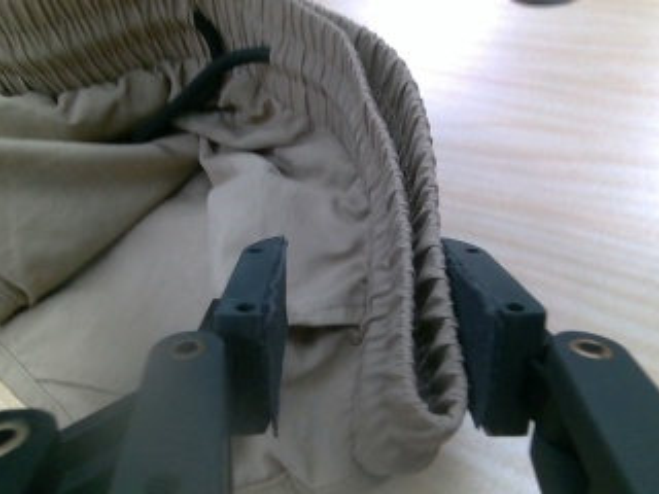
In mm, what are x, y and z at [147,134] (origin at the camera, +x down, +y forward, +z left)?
(-58, 227, 93)

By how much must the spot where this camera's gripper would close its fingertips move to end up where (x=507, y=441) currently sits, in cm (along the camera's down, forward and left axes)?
(5.2, 2.2, -4.7)

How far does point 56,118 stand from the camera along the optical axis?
21.1cm

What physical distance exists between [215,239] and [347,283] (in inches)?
2.51

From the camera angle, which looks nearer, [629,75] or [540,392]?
[540,392]

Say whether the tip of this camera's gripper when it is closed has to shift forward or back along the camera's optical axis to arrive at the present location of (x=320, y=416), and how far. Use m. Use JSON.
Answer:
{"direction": "forward", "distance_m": 0.024}

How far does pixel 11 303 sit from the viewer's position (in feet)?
0.642

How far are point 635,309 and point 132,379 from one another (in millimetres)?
183

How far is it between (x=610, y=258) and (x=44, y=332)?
0.760ft

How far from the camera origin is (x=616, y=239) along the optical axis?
171mm

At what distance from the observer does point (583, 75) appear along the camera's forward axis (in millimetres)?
235

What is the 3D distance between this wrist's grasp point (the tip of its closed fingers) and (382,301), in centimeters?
1.3

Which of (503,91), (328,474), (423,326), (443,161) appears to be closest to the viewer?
(423,326)

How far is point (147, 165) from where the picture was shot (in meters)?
0.216

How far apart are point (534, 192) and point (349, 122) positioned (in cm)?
8.5

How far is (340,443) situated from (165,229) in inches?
5.33

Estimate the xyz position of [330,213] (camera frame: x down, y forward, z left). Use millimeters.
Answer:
(-14, 187, 0)

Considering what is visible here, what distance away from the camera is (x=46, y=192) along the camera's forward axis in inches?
7.59

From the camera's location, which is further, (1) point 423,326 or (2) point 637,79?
(2) point 637,79

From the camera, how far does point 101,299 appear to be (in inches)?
7.70

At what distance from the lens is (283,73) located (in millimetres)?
205

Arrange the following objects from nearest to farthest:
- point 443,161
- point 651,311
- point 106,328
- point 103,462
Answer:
point 103,462 < point 651,311 < point 106,328 < point 443,161

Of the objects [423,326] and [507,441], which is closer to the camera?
[423,326]

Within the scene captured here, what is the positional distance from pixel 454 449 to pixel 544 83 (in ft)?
0.637

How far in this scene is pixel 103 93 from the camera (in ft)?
0.727

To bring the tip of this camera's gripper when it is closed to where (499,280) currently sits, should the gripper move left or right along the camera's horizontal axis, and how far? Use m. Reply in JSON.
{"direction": "right", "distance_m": 0.025}

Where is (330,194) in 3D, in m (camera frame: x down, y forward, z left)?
(-0.023, 0.193, 0.000)
